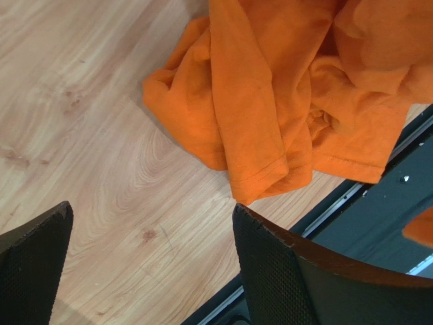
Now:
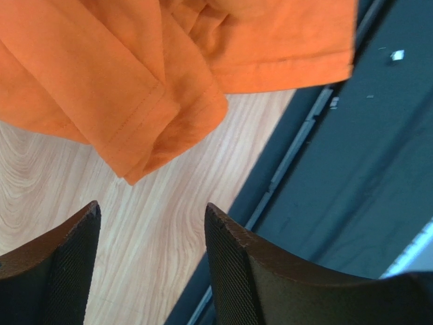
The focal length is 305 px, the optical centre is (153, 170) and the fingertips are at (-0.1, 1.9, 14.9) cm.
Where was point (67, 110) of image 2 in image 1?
[229, 150]
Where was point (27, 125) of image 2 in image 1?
[188, 145]
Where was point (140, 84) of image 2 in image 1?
[276, 151]
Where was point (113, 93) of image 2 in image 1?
[261, 151]
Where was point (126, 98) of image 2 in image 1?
[266, 156]
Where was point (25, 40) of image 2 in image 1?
[232, 104]
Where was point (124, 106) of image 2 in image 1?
[264, 160]
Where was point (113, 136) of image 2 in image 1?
[250, 174]
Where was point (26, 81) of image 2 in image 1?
[213, 123]
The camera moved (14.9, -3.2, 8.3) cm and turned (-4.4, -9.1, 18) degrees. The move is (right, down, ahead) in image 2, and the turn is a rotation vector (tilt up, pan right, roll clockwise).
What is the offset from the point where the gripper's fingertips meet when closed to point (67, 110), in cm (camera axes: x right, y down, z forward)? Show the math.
Same point in image 1: (229, 150)
Lens distortion: small
Without the rotation = (229, 150) rotated by (4.4, 9.1, -18) degrees = (269, 93)
Shift in x = 269 - 67 = 202 px
Pixels from centre = 269 - 153 = 116 px
Depth = (focal length · move right - pixels from centre · move ahead) / shift = (305 · 14.9 - 116 · 8.3) / 202 = (4544.5 - 962.8) / 202 = 3581.7 / 202 = 17.7 cm
Right of the camera = (x - centre x) · depth / focal length = (67 - 153) · 17.7 / 305 = -5.0 cm
Down from the camera = (y - centre y) · depth / focal length = (110 - 170) · 17.7 / 305 = -3.5 cm
Offset = (right, down, depth) - fingertips = (-5.0, -3.5, 17.7) - (-0.1, 1.9, 14.9) = (-4.9, -5.4, 2.8) cm
If I closed now, would that point be between the fingertips? no
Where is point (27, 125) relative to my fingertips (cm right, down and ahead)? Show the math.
Same point in image 1: (188, 145)
Lens distortion: small
Without the rotation = (188, 145) rotated by (4.4, 9.1, -18) degrees = (225, 103)
Shift in x = 225 - 27 = 198 px
Pixels from centre = 225 - 153 = 72 px
Depth = (focal length · move right - pixels from centre · move ahead) / shift = (305 · 14.9 - 72 · 8.3) / 198 = (4544.5 - 597.6) / 198 = 3946.9 / 198 = 19.9 cm
Right of the camera = (x - centre x) · depth / focal length = (27 - 153) · 19.9 / 305 = -8.2 cm
Down from the camera = (y - centre y) · depth / focal length = (125 - 170) · 19.9 / 305 = -2.9 cm
Offset = (right, down, depth) - fingertips = (-8.2, -2.9, 19.9) - (-0.1, 1.9, 14.9) = (-8.1, -4.8, 5.0) cm
If I closed now, would that point be between the fingertips? no
